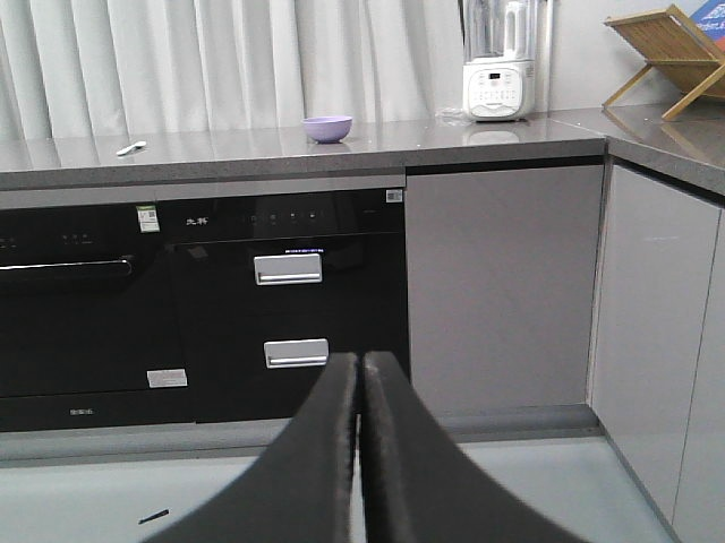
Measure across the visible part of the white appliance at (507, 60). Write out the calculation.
Actual size ≈ 18.4 cm
Endpoints: (466, 59), (534, 61)
Size in the image = √((534 − 466)² + (61 − 59)²) = 68 px
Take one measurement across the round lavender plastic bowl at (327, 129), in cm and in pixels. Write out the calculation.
Actual size ≈ 11.0 cm
Endpoints: (305, 131), (349, 128)
Size in the image = √((349 − 305)² + (131 − 128)²) = 44 px
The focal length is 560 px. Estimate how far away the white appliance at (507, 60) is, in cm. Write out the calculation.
Distance from the camera = focal length × actual size ÷ size in the image = 560 × 18.4 ÷ 68 = 151.5 cm
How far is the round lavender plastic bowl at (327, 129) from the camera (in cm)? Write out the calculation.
Distance from the camera = focal length × actual size ÷ size in the image = 560 × 11.0 ÷ 44 = 140.0 cm
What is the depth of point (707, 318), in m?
0.932
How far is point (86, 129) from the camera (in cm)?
179.5
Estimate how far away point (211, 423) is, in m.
1.490
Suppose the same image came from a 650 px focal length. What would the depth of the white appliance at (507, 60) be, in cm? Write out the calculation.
Distance from the camera = focal length × actual size ÷ size in the image = 650 × 18.4 ÷ 68 = 175.9 cm
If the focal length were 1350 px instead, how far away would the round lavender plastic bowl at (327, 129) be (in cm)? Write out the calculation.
Distance from the camera = focal length × actual size ÷ size in the image = 1350 × 11.0 ÷ 44 = 337.5 cm
